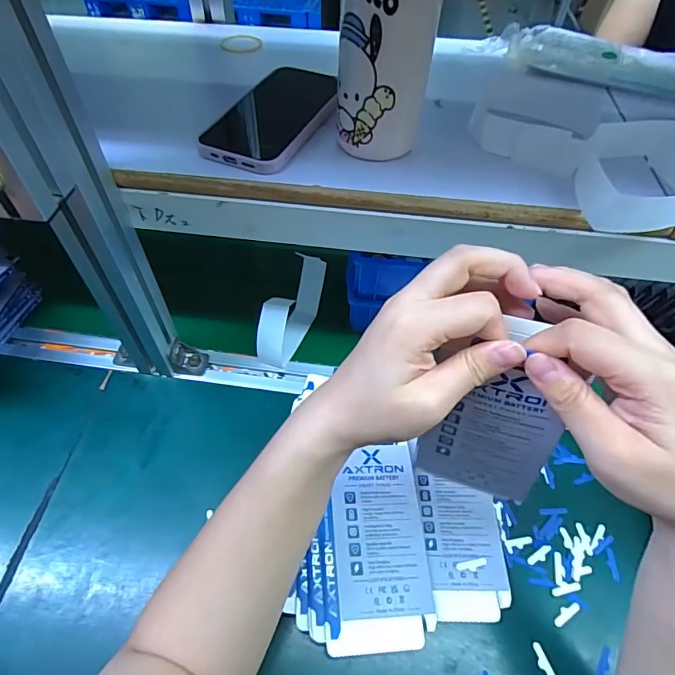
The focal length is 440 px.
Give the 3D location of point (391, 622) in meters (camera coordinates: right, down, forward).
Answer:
(0.041, 0.220, 0.350)

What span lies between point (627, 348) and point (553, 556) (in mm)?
275

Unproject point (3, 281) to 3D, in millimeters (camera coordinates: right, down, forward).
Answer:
(-377, -63, 482)

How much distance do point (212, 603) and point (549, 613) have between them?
278 mm

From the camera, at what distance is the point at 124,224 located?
0.35m

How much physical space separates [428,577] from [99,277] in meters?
0.37

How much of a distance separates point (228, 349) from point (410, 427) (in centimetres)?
63.1

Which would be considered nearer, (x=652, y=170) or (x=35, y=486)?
(x=652, y=170)

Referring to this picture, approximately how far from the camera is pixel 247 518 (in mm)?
274

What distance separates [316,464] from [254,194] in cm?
20.1

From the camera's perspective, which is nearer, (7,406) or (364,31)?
(364,31)

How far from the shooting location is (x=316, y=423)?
0.25m

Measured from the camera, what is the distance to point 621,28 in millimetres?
790

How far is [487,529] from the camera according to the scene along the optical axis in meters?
0.41

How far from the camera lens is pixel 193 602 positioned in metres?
0.28

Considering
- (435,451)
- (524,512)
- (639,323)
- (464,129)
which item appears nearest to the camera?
(639,323)

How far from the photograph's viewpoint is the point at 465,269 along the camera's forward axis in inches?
9.10

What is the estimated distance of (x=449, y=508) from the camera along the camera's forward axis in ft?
1.35

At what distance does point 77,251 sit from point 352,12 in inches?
10.39

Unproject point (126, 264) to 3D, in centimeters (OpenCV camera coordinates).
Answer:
(-17.7, -6.1, 36.3)

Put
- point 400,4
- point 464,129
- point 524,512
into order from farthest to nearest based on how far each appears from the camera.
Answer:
point 524,512
point 464,129
point 400,4

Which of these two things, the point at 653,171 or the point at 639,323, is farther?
the point at 653,171

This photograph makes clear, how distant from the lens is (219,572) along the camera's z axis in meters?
0.28
